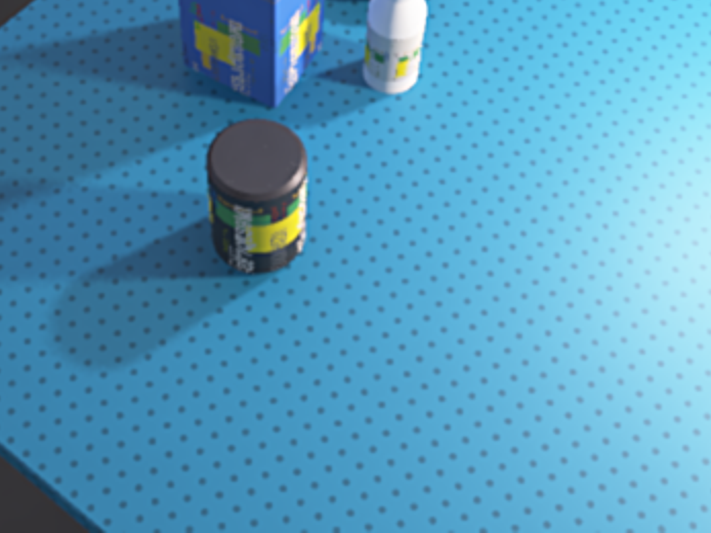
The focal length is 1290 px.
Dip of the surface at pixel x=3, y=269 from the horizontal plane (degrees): 0 deg
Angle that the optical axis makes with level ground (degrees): 59 deg
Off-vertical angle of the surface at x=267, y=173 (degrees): 90 deg
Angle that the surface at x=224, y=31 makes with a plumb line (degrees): 0 deg
